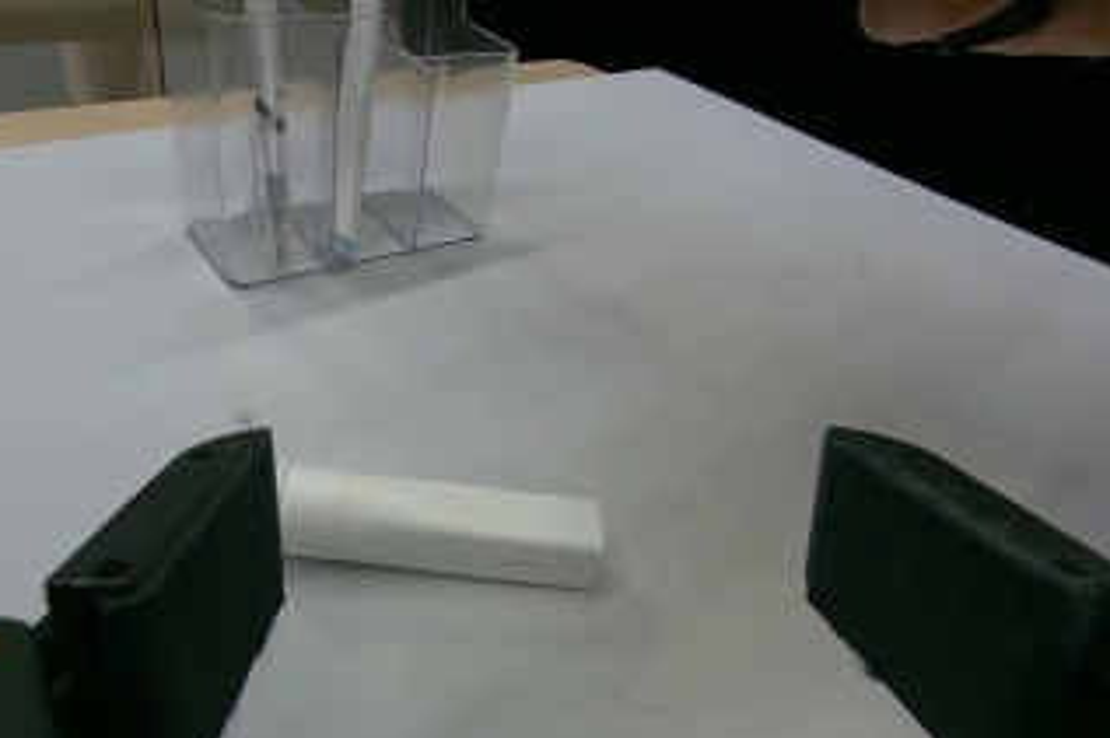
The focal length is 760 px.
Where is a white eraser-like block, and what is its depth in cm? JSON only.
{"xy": [379, 519], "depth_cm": 19.7}
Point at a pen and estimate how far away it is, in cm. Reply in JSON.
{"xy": [358, 50], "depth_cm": 26.6}
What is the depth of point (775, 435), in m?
0.284
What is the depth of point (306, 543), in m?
0.198
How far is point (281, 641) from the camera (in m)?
0.188
